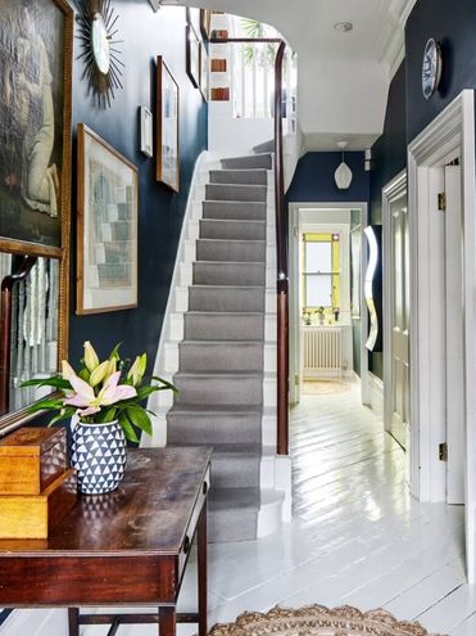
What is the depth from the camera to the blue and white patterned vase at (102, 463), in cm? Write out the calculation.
Edge pixels: (98, 423), (98, 495)
Actual size across the view ≈ 19.7 cm
Size in the image = 495 - 423 = 72 px
Focal length ≈ 580 px
Distance from the camera = focal length × actual size / size in the image = 580 × 19.7 / 72 = 158.7 cm
